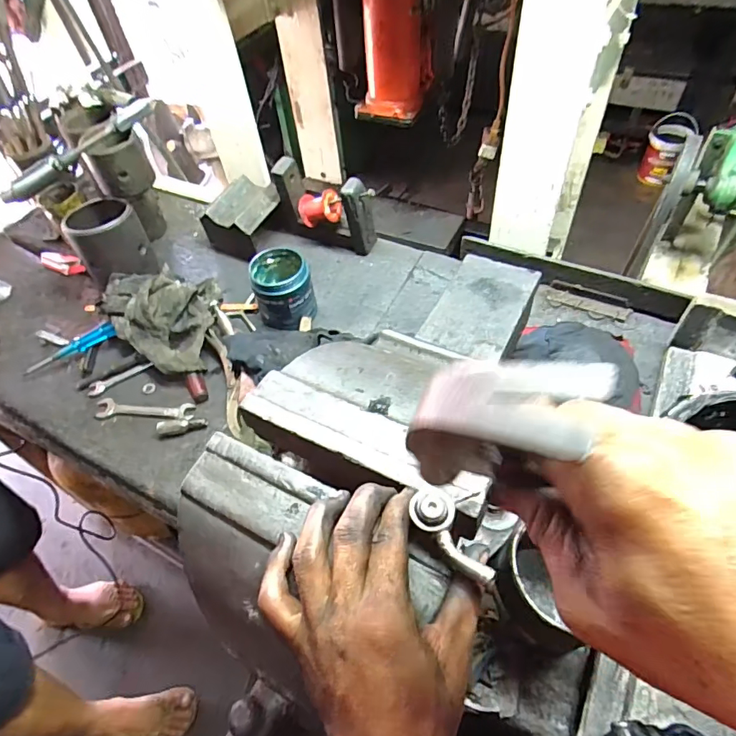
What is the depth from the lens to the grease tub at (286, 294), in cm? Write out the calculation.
Opposite edges: (282, 247), (282, 330)
Real span across the view ≈ 13.0 cm
Apparent span = 330 - 247 = 83 px
Focal length ≈ 480 px
Distance from the camera = focal length · real span / apparent span = 480 · 13.0 / 83 = 75.2 cm
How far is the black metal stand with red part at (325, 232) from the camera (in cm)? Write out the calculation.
Opposite edges: (282, 156), (368, 254)
Real span across the view ≈ 22.6 cm
Apparent span = √((368 - 282)² + (254 - 156)²) = 130 px
Distance from the camera = focal length · real span / apparent span = 480 · 22.6 / 130 = 83.4 cm
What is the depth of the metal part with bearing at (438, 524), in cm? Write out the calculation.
Opposite edges: (420, 489), (487, 590)
Real span across the view ≈ 7.2 cm
Apparent span = √((487 - 420)² + (590 - 489)²) = 121 px
Distance from the camera = focal length · real span / apparent span = 480 · 7.2 / 121 = 28.6 cm
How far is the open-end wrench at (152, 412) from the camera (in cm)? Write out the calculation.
Opposite edges: (97, 409), (195, 408)
Real span across the view ≈ 14.5 cm
Apparent span = √((195 - 97)² + (409 - 408)²) = 98 px
Distance from the camera = focal length · real span / apparent span = 480 · 14.5 / 98 = 71.0 cm
